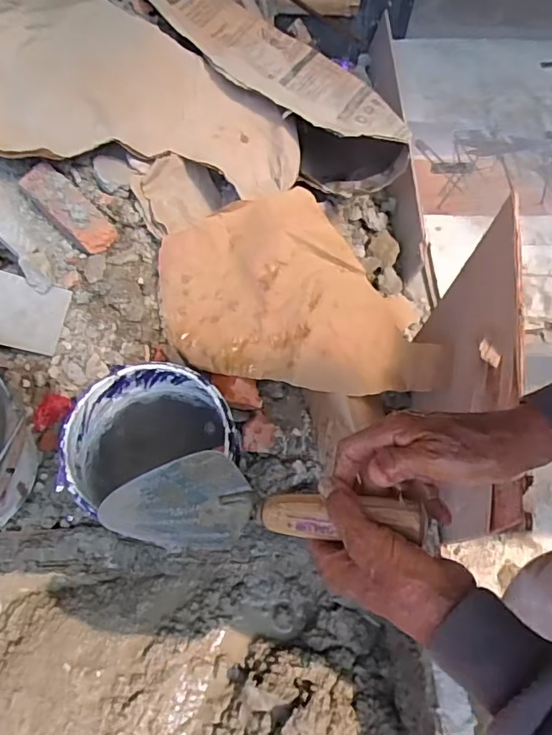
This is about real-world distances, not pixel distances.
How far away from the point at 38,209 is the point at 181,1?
1.367 ft

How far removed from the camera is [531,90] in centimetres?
133.9

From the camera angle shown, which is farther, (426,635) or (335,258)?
(335,258)

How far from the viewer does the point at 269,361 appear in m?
0.76

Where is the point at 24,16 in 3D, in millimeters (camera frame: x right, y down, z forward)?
(-335, -467, 697)

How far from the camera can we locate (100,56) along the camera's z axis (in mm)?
748

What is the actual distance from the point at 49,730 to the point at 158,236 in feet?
2.41

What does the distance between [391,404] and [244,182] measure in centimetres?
45.1

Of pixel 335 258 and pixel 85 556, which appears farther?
pixel 335 258

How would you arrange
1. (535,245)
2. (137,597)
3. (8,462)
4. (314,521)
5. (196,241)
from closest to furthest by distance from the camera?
(314,521) < (8,462) < (196,241) < (137,597) < (535,245)

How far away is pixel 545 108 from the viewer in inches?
51.65

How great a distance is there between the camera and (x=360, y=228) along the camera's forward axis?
3.592 feet

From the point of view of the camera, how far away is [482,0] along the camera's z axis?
1.43m

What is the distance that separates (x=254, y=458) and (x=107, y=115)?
20.79 inches

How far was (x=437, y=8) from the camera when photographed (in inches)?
55.83

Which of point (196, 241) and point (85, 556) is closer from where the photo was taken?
point (85, 556)

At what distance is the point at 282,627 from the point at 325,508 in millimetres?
533

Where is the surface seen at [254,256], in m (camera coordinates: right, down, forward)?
(-0.032, -0.162, 0.763)

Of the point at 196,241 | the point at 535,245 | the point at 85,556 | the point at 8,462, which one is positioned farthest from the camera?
the point at 535,245

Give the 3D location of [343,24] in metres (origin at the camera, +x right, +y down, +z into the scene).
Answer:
(0.165, -0.835, 1.274)

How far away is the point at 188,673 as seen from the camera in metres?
0.79

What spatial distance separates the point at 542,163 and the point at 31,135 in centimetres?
111.4

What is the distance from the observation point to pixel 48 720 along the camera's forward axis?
76.4 cm
